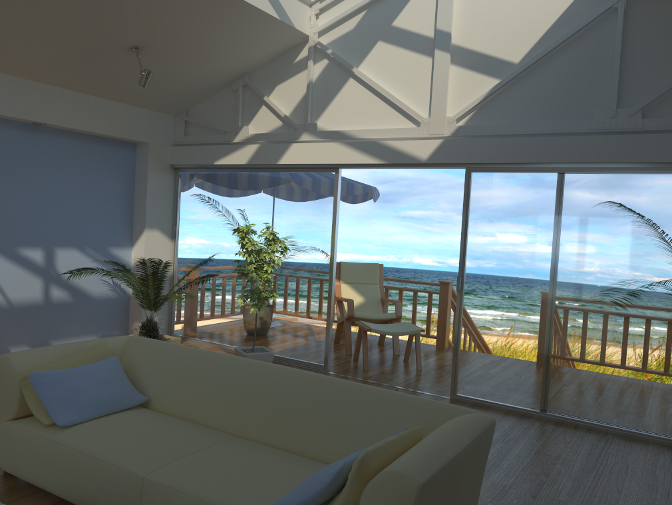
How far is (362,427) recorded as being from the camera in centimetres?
268

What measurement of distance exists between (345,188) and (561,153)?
299cm

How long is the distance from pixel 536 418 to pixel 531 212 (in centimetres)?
162

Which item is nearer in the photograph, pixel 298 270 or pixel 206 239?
pixel 298 270

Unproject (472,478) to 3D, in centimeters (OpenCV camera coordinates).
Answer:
(56, 92, 241)

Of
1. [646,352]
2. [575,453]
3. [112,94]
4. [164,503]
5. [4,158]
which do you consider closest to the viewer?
[164,503]

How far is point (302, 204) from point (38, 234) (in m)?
2.54

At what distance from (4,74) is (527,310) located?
482 centimetres

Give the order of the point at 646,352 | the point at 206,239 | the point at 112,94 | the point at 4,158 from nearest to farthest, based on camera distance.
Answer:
the point at 646,352, the point at 4,158, the point at 112,94, the point at 206,239

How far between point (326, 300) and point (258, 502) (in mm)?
3550

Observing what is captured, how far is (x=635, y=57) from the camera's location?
4.33 m

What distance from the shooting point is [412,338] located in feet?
20.6

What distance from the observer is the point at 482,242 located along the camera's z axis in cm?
490

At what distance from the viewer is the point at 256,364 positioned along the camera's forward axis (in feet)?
10.5

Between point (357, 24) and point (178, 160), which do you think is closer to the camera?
point (357, 24)

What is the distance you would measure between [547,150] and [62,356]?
12.0ft

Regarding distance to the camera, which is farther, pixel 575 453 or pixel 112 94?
pixel 112 94

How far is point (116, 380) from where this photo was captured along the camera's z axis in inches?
128

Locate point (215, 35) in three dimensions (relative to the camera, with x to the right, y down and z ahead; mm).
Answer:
(-1091, -1957, 5325)

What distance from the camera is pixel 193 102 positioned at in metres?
6.51

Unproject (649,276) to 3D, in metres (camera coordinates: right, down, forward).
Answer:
(2.26, 0.17, 4.27)

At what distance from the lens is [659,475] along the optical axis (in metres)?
3.66

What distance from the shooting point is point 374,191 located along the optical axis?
25.1 feet
